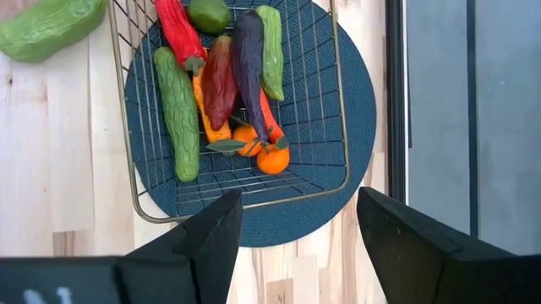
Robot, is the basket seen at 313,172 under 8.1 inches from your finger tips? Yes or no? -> No.
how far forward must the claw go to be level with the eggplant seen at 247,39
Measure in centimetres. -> 26.2 centimetres.
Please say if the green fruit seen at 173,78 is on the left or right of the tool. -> Left.
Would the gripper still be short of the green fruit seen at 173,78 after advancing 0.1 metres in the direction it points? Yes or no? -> Yes.
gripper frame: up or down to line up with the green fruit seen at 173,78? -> Up.
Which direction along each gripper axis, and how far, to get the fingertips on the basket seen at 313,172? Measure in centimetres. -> Right 4.9 centimetres, down 12.2 centimetres, forward 29.7 centimetres.
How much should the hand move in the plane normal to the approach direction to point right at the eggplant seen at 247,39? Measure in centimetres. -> Left 4.5 centimetres, up 7.1 centimetres.
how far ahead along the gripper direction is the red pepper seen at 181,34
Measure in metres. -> 0.257 metres.
